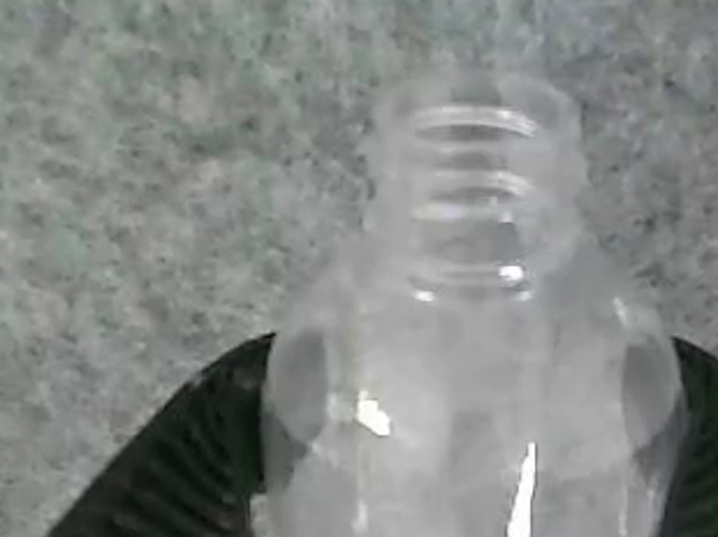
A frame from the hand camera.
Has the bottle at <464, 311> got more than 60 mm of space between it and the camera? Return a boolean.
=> True
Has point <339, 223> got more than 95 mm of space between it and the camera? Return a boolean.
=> True
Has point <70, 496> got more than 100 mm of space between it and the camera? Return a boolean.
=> True
